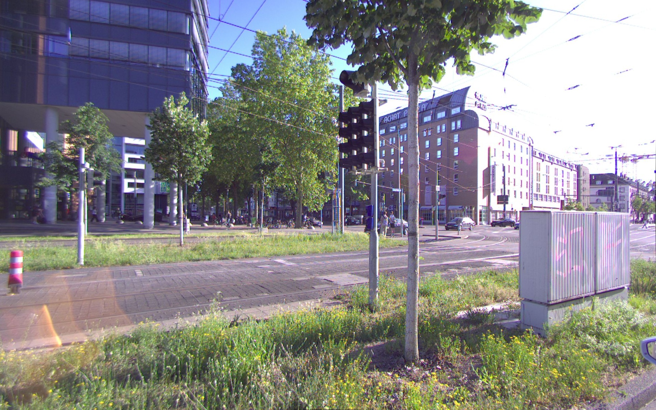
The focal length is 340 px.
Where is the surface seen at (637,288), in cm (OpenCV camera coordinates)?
(573, 146, 630)

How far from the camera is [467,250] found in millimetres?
15155

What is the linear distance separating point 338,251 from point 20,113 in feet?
114

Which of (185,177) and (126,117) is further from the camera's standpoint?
(126,117)

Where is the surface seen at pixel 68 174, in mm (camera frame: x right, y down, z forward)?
(-16247, -1993, 20825)

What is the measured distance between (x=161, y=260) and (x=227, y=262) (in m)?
2.45

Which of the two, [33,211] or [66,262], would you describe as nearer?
[66,262]

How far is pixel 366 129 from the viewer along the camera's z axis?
18.1 feet

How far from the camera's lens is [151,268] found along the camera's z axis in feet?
31.6

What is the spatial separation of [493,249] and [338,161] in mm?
12131

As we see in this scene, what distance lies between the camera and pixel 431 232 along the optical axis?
2673 centimetres

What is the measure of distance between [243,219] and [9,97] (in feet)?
91.7

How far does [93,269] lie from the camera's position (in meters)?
9.24

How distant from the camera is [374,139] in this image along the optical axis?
213 inches

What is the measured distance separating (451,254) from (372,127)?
975cm

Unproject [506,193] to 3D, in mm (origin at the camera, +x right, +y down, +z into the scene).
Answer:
(41404, -3097, 79091)

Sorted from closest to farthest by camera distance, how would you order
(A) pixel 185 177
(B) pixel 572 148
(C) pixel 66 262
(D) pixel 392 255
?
(C) pixel 66 262 < (D) pixel 392 255 < (A) pixel 185 177 < (B) pixel 572 148

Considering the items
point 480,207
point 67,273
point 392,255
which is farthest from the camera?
point 480,207

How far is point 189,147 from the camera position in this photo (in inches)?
586

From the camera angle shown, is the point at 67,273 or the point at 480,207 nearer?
the point at 67,273

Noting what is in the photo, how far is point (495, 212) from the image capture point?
7489cm

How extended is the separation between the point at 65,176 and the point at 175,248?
13549 millimetres

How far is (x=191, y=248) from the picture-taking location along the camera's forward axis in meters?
13.5
